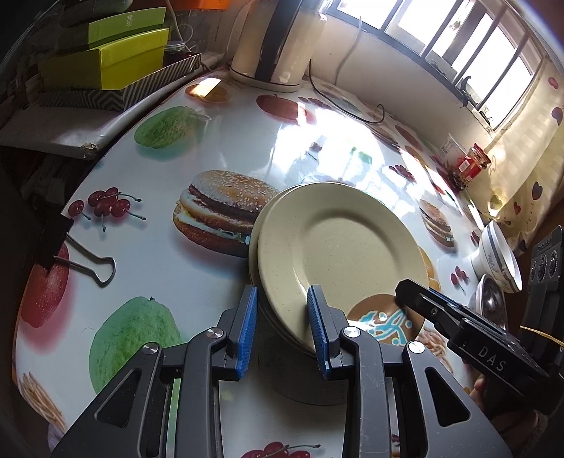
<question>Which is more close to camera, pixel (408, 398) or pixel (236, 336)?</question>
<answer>Pixel (408, 398)</answer>
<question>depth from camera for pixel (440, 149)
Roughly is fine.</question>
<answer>Around 46 cm</answer>
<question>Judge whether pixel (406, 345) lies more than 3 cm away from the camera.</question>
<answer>Yes</answer>
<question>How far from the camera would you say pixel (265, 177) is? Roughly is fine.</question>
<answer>Around 20 cm</answer>
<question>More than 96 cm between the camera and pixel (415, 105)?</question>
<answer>No</answer>
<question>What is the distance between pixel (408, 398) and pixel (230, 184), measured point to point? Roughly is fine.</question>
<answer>Around 19 cm</answer>
